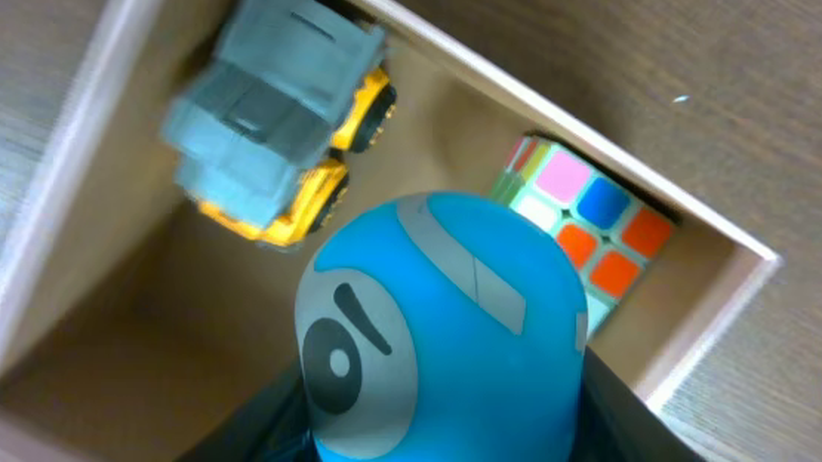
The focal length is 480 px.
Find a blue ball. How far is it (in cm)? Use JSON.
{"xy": [440, 308], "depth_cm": 7.0}
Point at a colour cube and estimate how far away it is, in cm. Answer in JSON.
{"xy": [612, 231], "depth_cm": 17.6}
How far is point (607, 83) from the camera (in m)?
0.223
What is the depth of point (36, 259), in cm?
14.5
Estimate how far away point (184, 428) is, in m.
0.199
